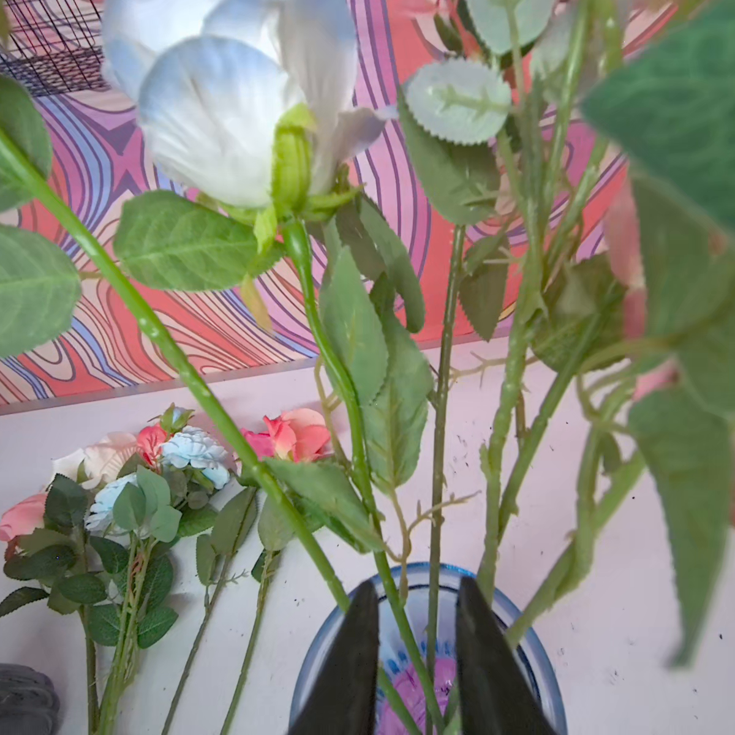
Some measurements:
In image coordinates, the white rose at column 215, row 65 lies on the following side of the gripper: left.
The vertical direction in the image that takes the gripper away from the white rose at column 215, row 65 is down.
